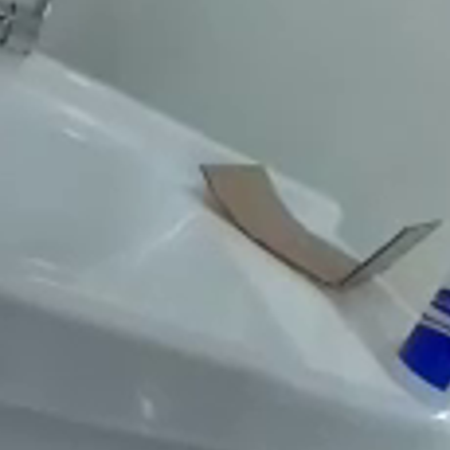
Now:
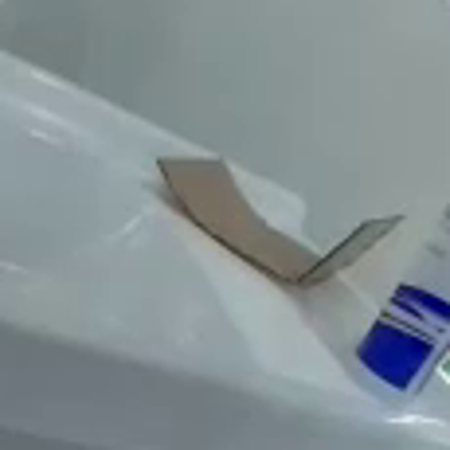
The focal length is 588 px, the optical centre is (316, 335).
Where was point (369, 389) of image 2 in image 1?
[409, 388]
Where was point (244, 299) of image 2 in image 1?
[286, 301]
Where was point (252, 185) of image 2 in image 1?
[291, 191]
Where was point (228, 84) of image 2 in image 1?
[265, 90]
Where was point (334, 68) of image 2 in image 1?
[368, 74]
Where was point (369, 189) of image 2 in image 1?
[405, 196]
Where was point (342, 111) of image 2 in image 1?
[375, 117]
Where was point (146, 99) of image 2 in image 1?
[184, 105]
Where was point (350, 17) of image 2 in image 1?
[383, 24]
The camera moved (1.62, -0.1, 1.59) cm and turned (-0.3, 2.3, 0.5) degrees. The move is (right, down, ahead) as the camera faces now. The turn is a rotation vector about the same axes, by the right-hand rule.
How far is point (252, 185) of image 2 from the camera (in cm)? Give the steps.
In image 1: (291, 191)
Lens distortion: small
With the camera's turn undone = (291, 191) rotated by (0.3, -2.3, -0.5) degrees = (266, 188)
Parallax in x = 266 - 252 = 14 px
Pixels from centre = 266 - 316 = -50 px
Depth = (focal length * move right - pixels from centre * move ahead) / parallax = (588 * 1.62 - (-50) * 1.59) / 14 = (952.56 - (-79.5)) / 14 = 1032.06 / 14 = 73.7 cm
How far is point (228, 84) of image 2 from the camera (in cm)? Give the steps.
In image 1: (265, 90)
Lens distortion: too large to triangulate
Depth ≈ 87.4 cm
